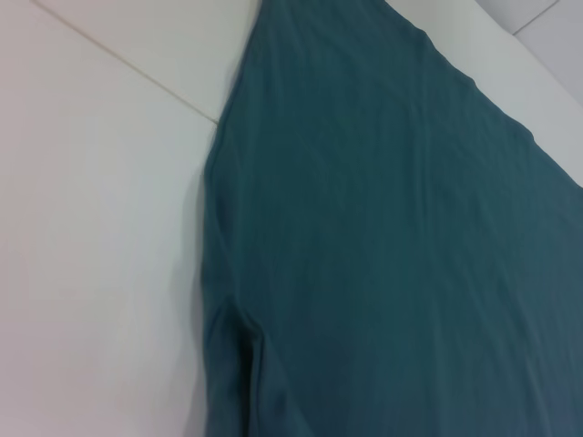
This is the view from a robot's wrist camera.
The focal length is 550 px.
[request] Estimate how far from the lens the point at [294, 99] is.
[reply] About 373 mm
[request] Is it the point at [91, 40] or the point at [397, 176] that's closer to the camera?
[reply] The point at [91, 40]
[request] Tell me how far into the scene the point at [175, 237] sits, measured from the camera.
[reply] About 255 mm
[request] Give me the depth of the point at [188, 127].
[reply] About 295 mm
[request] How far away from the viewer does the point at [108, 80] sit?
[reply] About 274 mm
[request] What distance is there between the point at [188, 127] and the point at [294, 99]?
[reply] About 102 mm
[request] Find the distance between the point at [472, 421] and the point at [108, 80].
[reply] About 277 mm
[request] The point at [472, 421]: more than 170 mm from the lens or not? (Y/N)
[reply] Y
